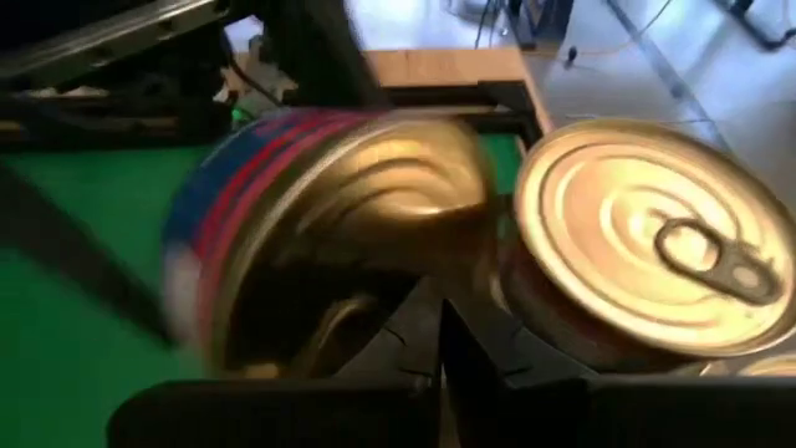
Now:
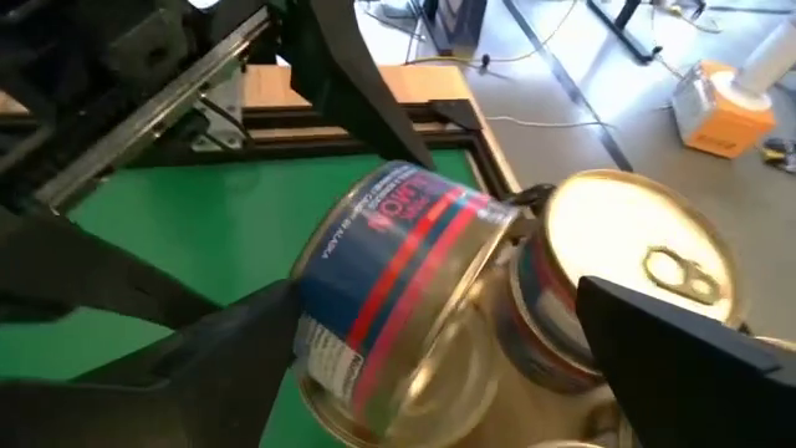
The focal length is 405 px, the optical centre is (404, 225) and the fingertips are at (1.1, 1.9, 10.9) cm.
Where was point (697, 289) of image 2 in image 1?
[741, 280]
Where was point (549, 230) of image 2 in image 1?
[521, 191]
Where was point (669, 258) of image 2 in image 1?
[701, 234]
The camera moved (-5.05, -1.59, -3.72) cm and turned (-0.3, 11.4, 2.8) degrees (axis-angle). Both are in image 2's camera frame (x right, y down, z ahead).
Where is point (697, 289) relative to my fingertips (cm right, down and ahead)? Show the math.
Match in image 1: (741, 280)
Lens distortion: small
With the camera's turn undone = (741, 280) rotated by (0.3, -11.4, -2.8) degrees = (624, 258)
Shift in x = 624 - 697 = -73 px
Pixels from centre = 624 - 404 = 220 px
Depth = (focal length * move right - pixels from centre * move ahead) / shift = (405 * (-5.05) - 220 * (-3.72)) / (-73) = (-2045.25 - (-818.4)) / (-73) = -1226.85 / (-73) = 16.8 cm
Right of the camera: about 12.3 cm
Down from the camera: about 2.7 cm
From the fingertips = (right, down, depth) - fingertips = (12.3, 2.7, 16.8) - (1.1, 1.9, 10.9) = (11.2, 0.8, 5.9) cm
Between the fingers? no
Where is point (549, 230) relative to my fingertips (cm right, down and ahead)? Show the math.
Match in image 1: (521, 191)
Lens distortion: small
With the camera's turn undone = (521, 191) rotated by (0.3, -11.4, -2.8) degrees = (436, 187)
Shift in x = 436 - 549 = -113 px
Pixels from centre = 436 - 404 = 32 px
Depth = (focal length * move right - pixels from centre * move ahead) / shift = (405 * (-5.05) - 32 * (-3.72)) / (-113) = (-2045.25 - (-119.04)) / (-113) = -1926.21 / (-113) = 17.0 cm
Right of the camera = (x - centre x) * depth / focal length = (549 - 404) * 17.0 / 405 = 6.1 cm
Down from the camera = (y - centre y) * depth / focal length = (230 - 225) * 17.0 / 405 = 0.2 cm
From the fingertips = (right, down, depth) - fingertips = (6.1, 0.2, 17.0) - (1.1, 1.9, 10.9) = (5.0, -1.7, 6.1) cm
Between the fingers? no
